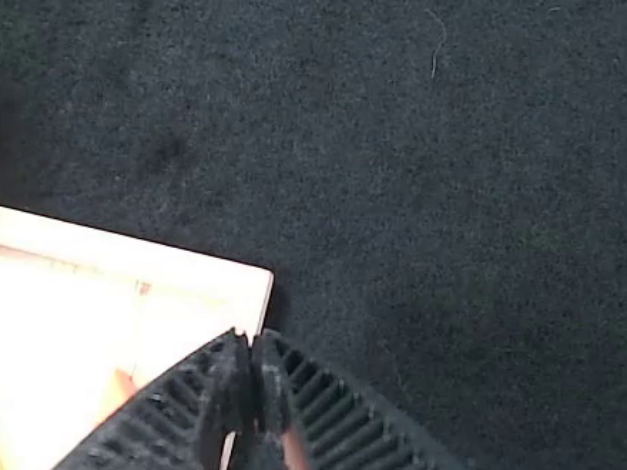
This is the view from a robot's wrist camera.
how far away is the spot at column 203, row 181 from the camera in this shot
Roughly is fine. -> 18 centimetres, roughly.
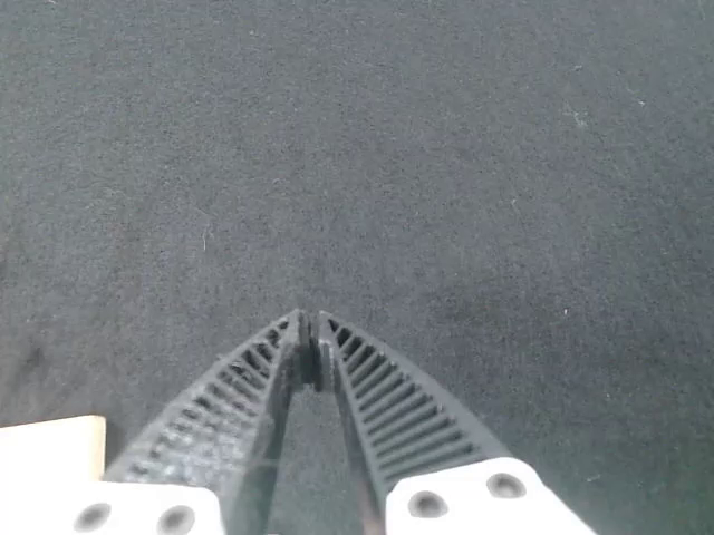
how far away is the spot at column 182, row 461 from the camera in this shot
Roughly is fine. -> 8 centimetres, roughly.
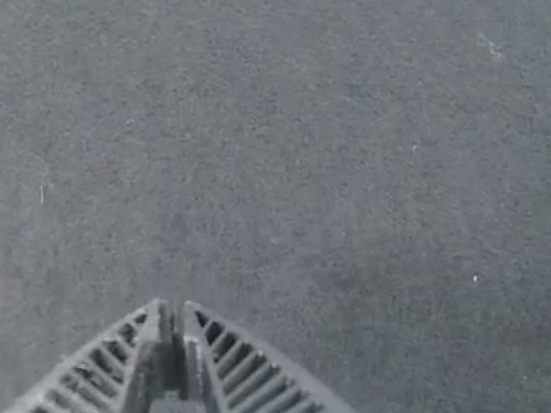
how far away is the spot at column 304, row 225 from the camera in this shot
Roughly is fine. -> 20 centimetres, roughly.
